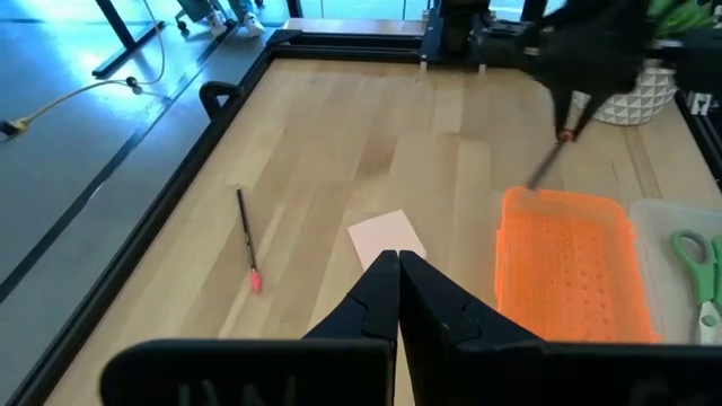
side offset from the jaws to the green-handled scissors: 34.8 centimetres right
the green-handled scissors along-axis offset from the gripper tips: 24.2 centimetres
